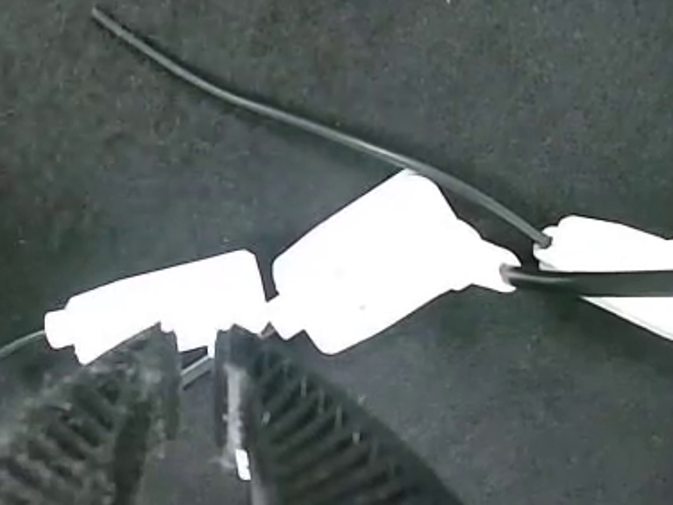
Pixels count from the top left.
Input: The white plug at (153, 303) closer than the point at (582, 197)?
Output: Yes
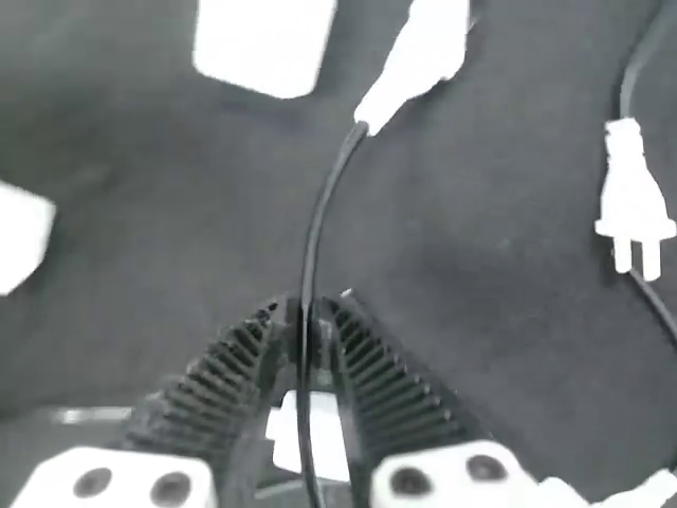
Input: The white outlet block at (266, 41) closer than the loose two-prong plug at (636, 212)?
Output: Yes
